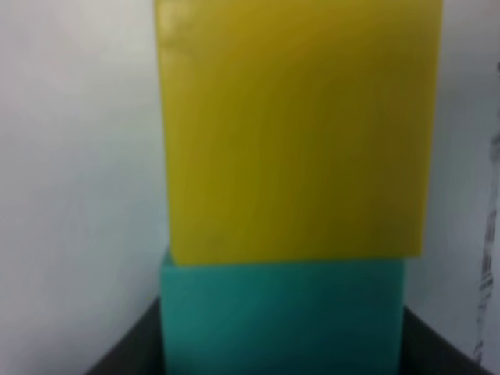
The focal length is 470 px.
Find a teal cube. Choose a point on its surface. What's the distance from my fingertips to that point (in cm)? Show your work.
Where the fingertips would meet: at (266, 311), depth ~ 12.0 cm
Teal cube: at (281, 316), depth ~ 8.7 cm
Forward = object depth - fingertip depth = 8.7 - 12.0 = -3.3 cm
Right of the fingertips ~ 0.1 cm
Down from the fingertips ~ -0.7 cm
Straight-line distance = sqrt(forward**2 + right**2 + down**2) = sqrt((-3.3)**2 + 0.1**2 + (-0.7)**2) = 3.4 cm
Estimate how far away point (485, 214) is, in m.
0.120
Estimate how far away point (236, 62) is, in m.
0.076
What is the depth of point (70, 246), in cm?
11.5
